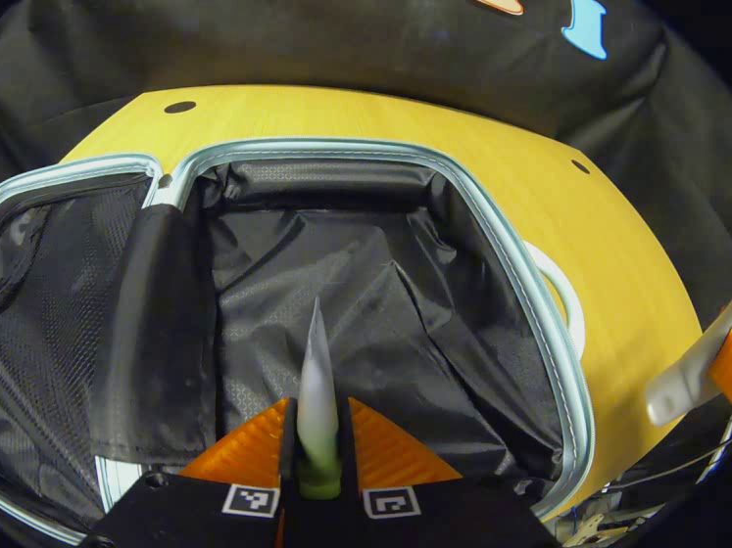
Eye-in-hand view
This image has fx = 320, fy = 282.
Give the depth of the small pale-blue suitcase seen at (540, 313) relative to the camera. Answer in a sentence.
The z-distance from the camera to the small pale-blue suitcase seen at (540, 313) is 0.16 m.
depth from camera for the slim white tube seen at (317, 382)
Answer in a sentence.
The slim white tube seen at (317, 382) appears at a camera distance of 0.12 m.
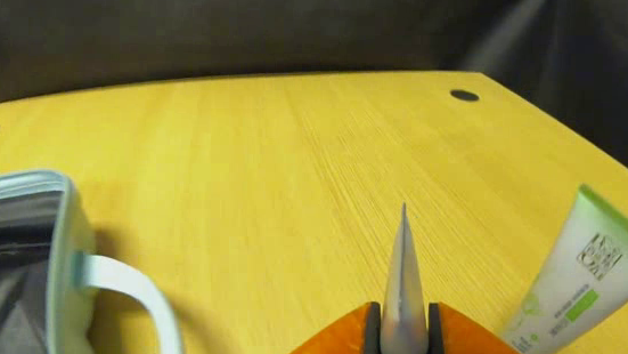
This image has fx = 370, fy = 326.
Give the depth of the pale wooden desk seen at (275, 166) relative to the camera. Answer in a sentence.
The z-distance from the camera to the pale wooden desk seen at (275, 166) is 0.38 m.
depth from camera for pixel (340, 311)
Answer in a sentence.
Pixel (340, 311) appears at a camera distance of 0.23 m.
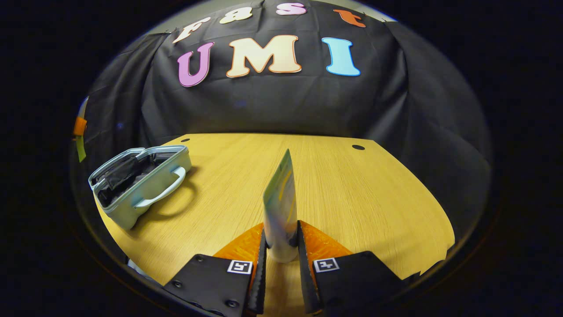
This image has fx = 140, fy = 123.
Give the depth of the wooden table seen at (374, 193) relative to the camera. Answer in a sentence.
The z-distance from the camera to the wooden table seen at (374, 193) is 0.27 m.
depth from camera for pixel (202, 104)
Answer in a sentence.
Pixel (202, 104) appears at a camera distance of 0.62 m.
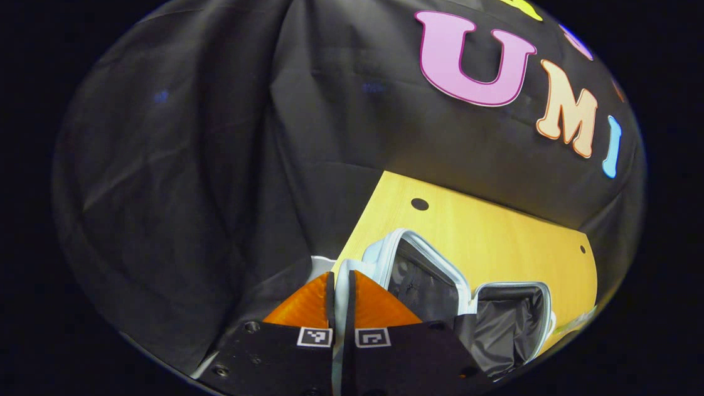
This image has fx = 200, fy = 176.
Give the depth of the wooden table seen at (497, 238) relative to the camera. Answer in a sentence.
The z-distance from the camera to the wooden table seen at (497, 238) is 0.43 m.
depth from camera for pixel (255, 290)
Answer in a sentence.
Pixel (255, 290) appears at a camera distance of 0.69 m.
